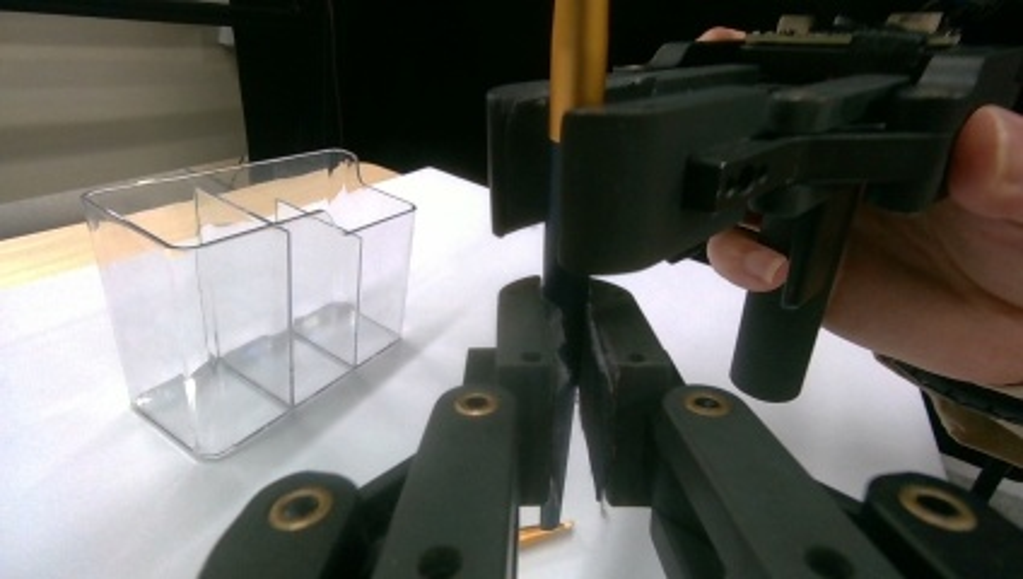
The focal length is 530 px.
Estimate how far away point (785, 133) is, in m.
0.087
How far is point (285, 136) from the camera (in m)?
1.285
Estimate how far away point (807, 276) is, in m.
0.146
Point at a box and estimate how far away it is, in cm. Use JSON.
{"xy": [254, 252], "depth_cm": 19.5}
